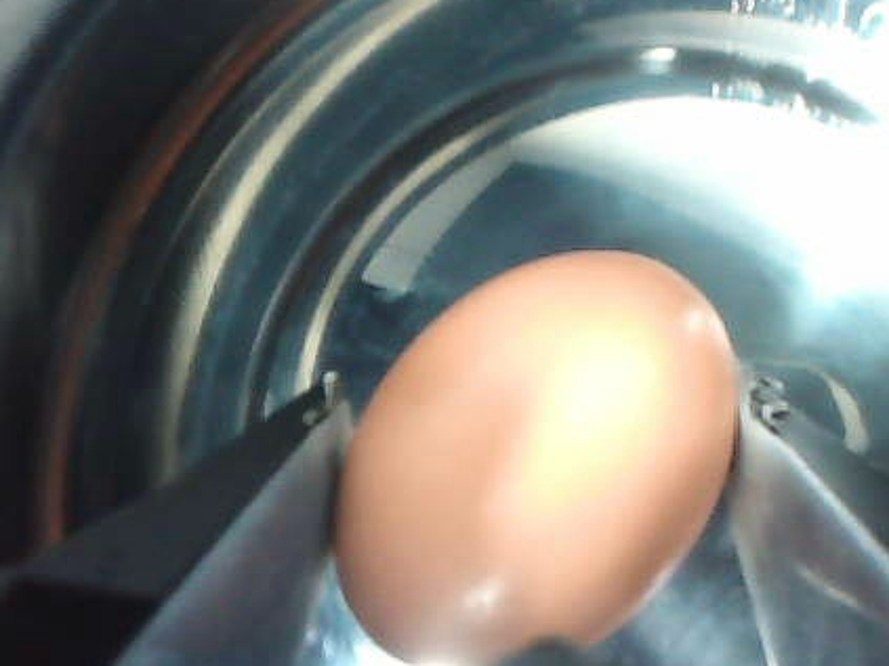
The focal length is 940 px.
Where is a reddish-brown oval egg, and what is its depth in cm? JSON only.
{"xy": [541, 452], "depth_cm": 10.3}
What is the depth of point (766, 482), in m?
0.115
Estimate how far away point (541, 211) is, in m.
0.183
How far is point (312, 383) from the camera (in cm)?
18.0
